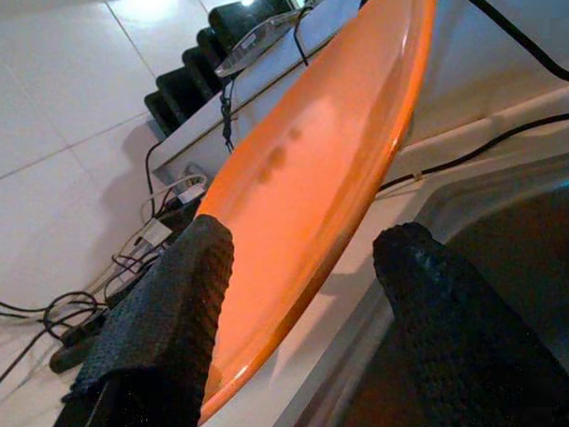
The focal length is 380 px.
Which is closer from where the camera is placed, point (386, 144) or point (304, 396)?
point (386, 144)

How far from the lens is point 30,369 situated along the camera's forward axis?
63.3 cm

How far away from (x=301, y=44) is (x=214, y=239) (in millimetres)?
430

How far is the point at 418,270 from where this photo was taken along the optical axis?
0.266 ft

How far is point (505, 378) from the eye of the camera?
0.060 meters

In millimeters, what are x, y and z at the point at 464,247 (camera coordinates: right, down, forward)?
(156, 30, 324)

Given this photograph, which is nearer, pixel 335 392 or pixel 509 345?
pixel 509 345

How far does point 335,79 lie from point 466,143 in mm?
266

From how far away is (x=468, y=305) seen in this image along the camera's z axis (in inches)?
2.69

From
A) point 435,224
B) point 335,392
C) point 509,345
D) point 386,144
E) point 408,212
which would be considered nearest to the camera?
point 509,345

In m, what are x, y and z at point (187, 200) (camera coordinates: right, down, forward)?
(-0.185, -0.024, 0.715)

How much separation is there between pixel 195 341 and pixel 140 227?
2.745 feet

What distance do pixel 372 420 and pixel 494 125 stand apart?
0.321 meters

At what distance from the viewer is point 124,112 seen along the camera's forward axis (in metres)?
0.868

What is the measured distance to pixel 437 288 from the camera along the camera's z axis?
2.92 inches

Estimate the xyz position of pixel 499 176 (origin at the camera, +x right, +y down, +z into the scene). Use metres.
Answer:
(0.203, -0.035, 0.352)

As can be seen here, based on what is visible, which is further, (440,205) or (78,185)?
(78,185)

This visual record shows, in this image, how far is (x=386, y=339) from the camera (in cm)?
26.5

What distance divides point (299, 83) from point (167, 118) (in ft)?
2.115

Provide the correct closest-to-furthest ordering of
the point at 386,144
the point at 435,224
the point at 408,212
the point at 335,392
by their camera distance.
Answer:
the point at 386,144 → the point at 335,392 → the point at 435,224 → the point at 408,212

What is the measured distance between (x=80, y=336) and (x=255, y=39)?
52.0 centimetres

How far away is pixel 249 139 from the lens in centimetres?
29.8

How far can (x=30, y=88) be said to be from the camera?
75.3 centimetres
